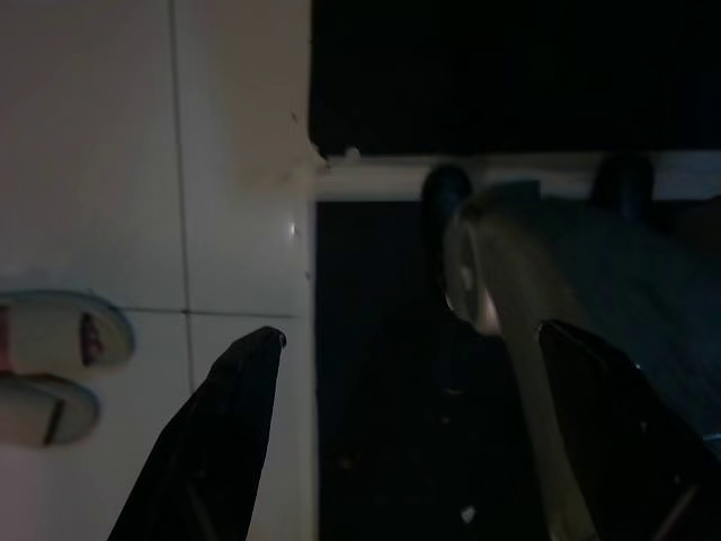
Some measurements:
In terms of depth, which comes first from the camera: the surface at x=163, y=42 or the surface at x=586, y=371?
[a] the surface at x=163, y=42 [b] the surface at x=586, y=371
b
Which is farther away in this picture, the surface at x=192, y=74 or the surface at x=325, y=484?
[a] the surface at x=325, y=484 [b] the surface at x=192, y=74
a
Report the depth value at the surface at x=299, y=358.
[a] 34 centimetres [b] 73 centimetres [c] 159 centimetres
b
